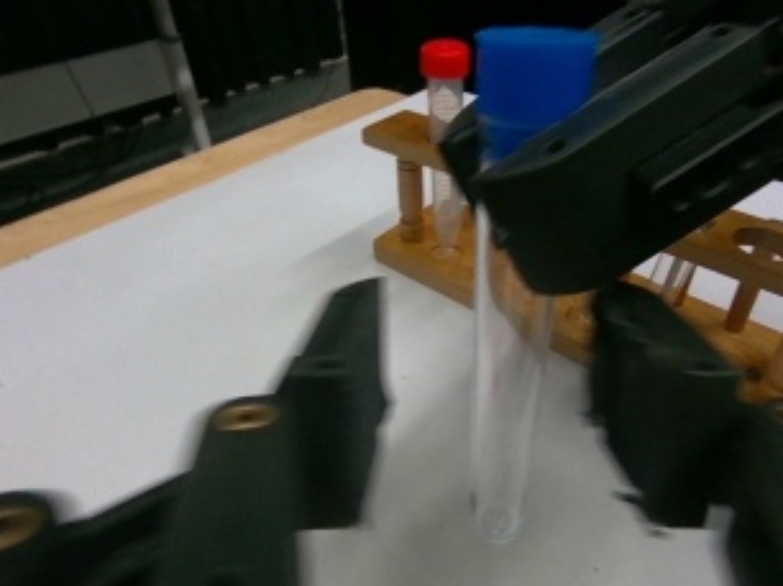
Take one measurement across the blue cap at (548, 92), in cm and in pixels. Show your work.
Physical size ≈ 1.6 cm
Edge pixels: (477, 92), (589, 92)
Size in pixels = 589 - 477 = 112 px
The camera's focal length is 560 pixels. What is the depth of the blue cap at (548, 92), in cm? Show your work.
Depth = focal length · physical size / size in pixels = 560 · 1.6 / 112 = 8.0 cm
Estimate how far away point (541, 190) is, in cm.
7.4
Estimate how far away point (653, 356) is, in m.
0.075
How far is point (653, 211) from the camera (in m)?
0.078
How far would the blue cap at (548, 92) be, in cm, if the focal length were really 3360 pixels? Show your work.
Depth = focal length · physical size / size in pixels = 3360 · 1.6 / 112 = 48.0 cm
